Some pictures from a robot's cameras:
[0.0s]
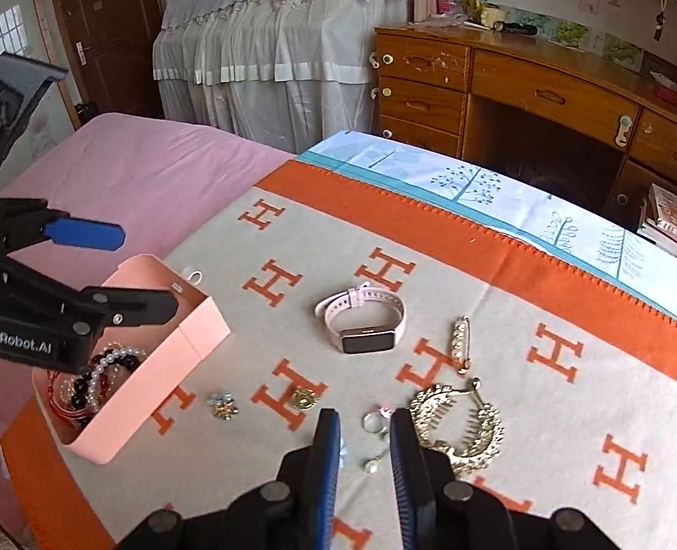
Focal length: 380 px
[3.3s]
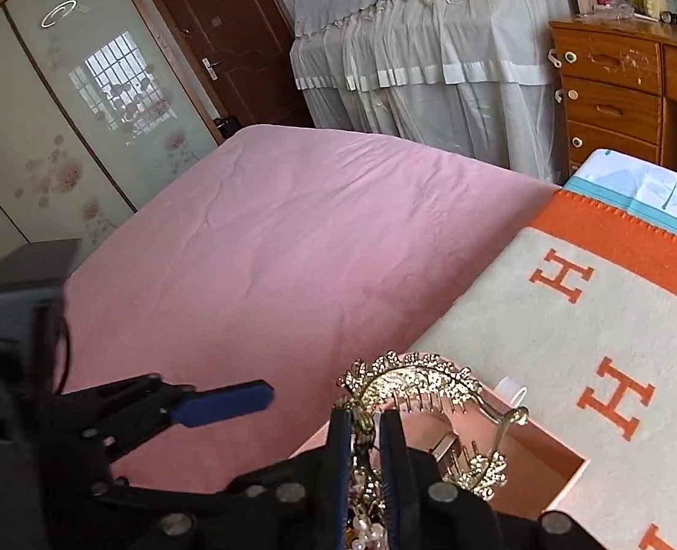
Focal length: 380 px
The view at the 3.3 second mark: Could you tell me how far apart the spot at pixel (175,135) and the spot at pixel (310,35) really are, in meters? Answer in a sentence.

A string stretched from the spot at pixel (175,135) to the spot at pixel (310,35) would measure 1.05 m.

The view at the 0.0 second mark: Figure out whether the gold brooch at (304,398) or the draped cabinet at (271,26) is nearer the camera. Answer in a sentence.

From the camera's viewpoint, the closer of the draped cabinet at (271,26) and the gold brooch at (304,398) is the gold brooch.

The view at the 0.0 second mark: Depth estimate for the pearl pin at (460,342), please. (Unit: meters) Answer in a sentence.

The distance between the camera and the pearl pin at (460,342) comes out to 0.28 m.

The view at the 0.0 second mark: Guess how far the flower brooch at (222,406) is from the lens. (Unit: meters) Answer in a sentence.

The z-distance from the camera to the flower brooch at (222,406) is 0.27 m.

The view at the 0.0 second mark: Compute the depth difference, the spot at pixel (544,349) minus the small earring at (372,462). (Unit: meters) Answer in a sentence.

The depth gap between the small earring at (372,462) and the farther spot at pixel (544,349) is 0.05 m.

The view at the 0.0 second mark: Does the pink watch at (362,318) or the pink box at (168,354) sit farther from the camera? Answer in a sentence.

Looking at the pink watch at (362,318) and the pink box at (168,354), the one further back is the pink watch.

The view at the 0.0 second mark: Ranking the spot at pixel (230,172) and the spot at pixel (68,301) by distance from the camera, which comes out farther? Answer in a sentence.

Of the spot at pixel (230,172) and the spot at pixel (68,301), the camera is farther from the spot at pixel (230,172).

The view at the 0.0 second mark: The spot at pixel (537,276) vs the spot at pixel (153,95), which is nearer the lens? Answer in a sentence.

Looking at the spot at pixel (537,276) and the spot at pixel (153,95), the camera sits closer to the spot at pixel (537,276).

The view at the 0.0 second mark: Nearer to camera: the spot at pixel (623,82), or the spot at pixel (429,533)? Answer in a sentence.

Of the spot at pixel (623,82) and the spot at pixel (429,533), the camera is closer to the spot at pixel (429,533).

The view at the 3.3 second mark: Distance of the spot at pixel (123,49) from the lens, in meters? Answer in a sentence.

Measured from the camera, the spot at pixel (123,49) is 1.68 m away.

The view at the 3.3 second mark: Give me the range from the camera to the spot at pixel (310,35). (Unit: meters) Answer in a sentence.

Seen from the camera, the spot at pixel (310,35) lies at a depth of 1.74 m.

